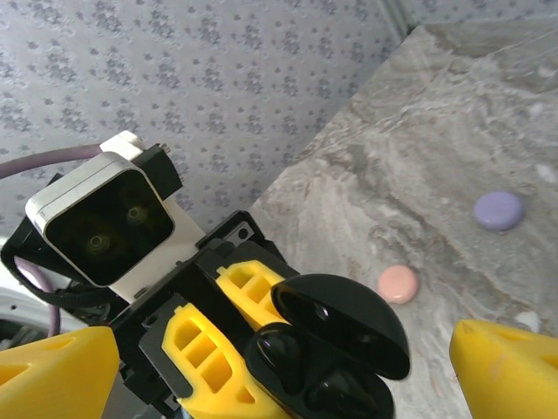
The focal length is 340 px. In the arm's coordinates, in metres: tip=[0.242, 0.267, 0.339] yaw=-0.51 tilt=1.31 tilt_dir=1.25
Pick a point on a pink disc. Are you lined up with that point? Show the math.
Pink disc: pixel (398, 283)
Going straight down, the gripper lands at: (308, 354)
Offset right in the picture ≈ -0.037 m (as if seen from straight overhead; perspective puts the point's pixel right of the landing spot)
Offset up in the picture ≈ 0.197 m
Picture right, in the arm's axes = (cos(yaw), sin(yaw)) = (cos(-0.51), sin(-0.51)) = (0.873, -0.488)
Picture up, in the arm's axes = (-sin(yaw), cos(yaw)) = (0.488, 0.873)
Move = offset right × picture right + offset up × picture up = -0.037 × (0.873, -0.488) + 0.197 × (0.488, 0.873) = (0.064, 0.190) m
New position = tip + move = (0.242, 0.267) + (0.064, 0.190) = (0.306, 0.457) m
Distance to move = √(0.064² + 0.190²) = 0.200 m
Lined up (within 0.02 m)? 0.200 ≥ 0.02, so no
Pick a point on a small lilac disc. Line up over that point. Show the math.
Small lilac disc: pixel (499, 211)
Going straight down, the gripper lands at: (308, 354)
Offset right in the picture ≈ 0.099 m
Offset up in the picture ≈ 0.235 m
Picture right, in the arm's axes = (cos(yaw), sin(yaw)) = (cos(-0.51), sin(-0.51)) = (0.873, -0.488)
Picture up, in the arm's axes = (-sin(yaw), cos(yaw)) = (0.488, 0.873)
Move = offset right × picture right + offset up × picture up = 0.099 × (0.873, -0.488) + 0.235 × (0.488, 0.873) = (0.201, 0.157) m
New position = tip + move = (0.242, 0.267) + (0.201, 0.157) = (0.443, 0.424) m
Distance to move = √(0.201² + 0.157²) = 0.255 m
Lined up before moving (within 0.02 m)? 0.255 ≥ 0.02, so no
